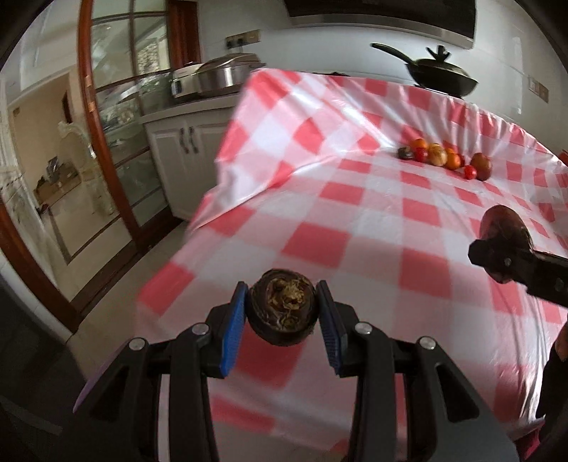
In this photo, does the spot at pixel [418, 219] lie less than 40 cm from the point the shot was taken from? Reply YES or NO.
YES

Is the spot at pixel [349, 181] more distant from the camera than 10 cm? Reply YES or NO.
YES

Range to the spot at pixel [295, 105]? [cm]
Depth: 30.9 cm.

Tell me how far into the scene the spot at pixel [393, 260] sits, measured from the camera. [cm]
It's about 19.1 cm away.

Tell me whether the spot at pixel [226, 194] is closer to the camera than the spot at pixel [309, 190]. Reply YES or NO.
YES

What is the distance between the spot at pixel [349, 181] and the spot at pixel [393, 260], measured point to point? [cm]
About 16.7 cm apart.

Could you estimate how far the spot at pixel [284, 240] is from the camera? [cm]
It's roughly 22.2 cm from the lens.

